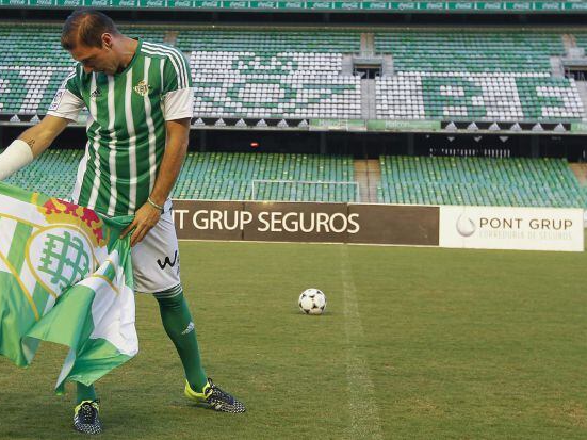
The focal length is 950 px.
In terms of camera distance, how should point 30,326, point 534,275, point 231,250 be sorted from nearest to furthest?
point 30,326 < point 534,275 < point 231,250

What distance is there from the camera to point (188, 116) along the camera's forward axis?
509cm

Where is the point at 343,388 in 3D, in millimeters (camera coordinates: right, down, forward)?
(332, 1116, 6332)

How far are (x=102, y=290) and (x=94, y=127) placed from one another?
937mm

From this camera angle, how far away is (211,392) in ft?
18.1

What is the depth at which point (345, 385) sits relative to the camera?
21.2 feet

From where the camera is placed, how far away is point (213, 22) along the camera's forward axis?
48.5 m

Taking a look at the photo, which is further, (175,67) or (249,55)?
(249,55)

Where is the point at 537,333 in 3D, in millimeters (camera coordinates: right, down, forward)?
(2404, 1123, 9432)

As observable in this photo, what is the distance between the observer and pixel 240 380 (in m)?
6.54

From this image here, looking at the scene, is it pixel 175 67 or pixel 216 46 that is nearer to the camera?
pixel 175 67

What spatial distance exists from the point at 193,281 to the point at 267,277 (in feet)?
4.70

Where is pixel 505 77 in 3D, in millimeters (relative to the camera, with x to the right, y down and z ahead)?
(10001, -6736, 45140)

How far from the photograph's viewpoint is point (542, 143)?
45.9 m

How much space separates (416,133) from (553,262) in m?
25.9

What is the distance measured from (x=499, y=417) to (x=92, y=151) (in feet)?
9.15

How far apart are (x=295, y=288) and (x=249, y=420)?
827 centimetres

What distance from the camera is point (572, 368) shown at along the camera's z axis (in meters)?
7.46

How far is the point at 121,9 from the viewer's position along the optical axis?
154 ft

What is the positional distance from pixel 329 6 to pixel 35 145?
1665 inches

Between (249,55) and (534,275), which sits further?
(249,55)

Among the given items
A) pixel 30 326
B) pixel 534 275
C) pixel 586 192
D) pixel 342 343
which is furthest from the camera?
pixel 586 192

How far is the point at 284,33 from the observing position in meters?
48.1
